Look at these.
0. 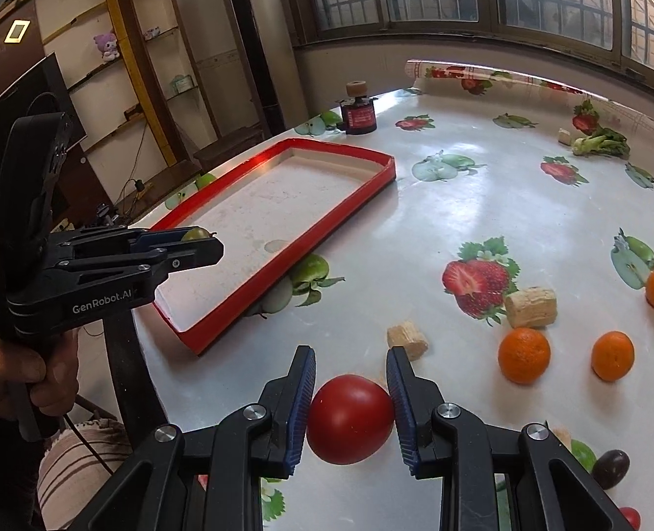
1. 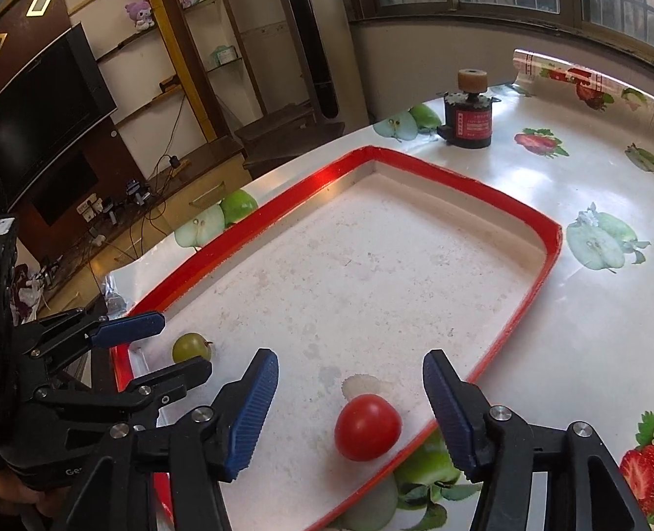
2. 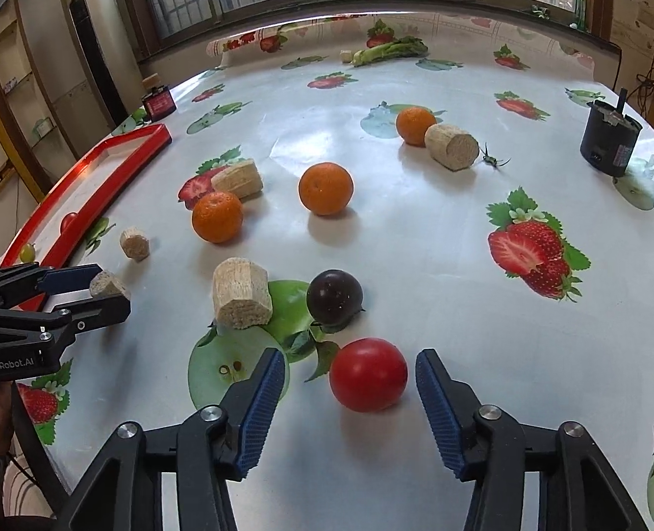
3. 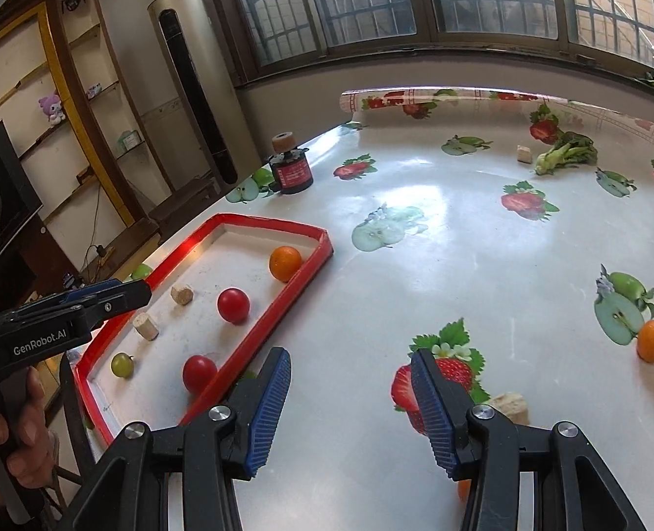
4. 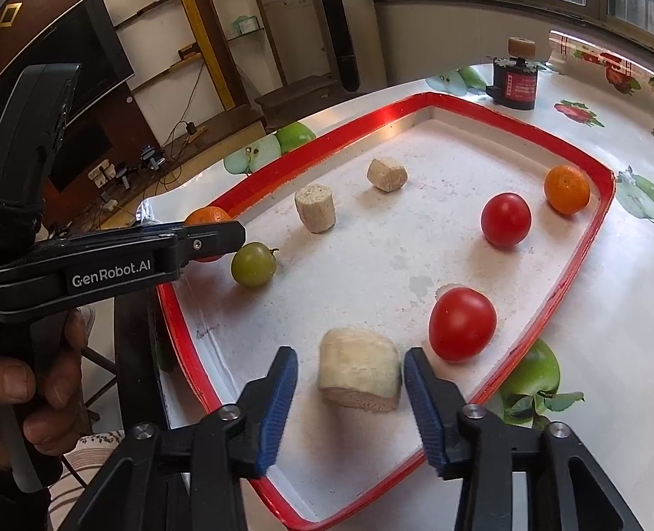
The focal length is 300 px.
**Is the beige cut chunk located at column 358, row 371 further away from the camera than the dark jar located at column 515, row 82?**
no

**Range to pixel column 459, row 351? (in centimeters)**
11.7 centimetres

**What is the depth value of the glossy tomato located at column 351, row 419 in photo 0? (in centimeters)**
8.9 centimetres

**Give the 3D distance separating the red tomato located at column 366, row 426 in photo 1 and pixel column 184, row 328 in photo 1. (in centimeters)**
16.8 centimetres

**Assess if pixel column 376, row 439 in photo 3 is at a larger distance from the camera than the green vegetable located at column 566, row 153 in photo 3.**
no

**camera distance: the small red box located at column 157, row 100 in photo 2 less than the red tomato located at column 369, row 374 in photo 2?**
no

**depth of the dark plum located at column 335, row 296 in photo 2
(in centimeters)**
13.8 centimetres

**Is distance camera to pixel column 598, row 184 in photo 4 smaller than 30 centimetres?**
yes

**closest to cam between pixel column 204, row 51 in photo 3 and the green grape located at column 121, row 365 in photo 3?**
the green grape located at column 121, row 365 in photo 3

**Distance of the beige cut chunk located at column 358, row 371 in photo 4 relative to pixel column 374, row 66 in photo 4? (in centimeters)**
205.9 centimetres

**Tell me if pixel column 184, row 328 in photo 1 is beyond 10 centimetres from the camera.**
yes

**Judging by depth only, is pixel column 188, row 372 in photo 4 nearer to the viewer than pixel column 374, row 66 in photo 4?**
yes

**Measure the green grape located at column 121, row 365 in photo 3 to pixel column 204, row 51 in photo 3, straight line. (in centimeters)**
196.6 centimetres

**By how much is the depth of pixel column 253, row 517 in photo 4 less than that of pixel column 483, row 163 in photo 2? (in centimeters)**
11.2 centimetres

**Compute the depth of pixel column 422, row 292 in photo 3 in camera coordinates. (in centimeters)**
25.5 centimetres

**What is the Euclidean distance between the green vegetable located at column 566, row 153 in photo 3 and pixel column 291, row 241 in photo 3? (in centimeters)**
43.0 centimetres

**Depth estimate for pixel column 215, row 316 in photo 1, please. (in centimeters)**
22.3 centimetres

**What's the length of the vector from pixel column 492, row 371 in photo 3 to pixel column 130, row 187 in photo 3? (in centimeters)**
220.3 centimetres

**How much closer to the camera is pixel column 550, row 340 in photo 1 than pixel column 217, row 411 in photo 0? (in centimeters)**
5.0 centimetres

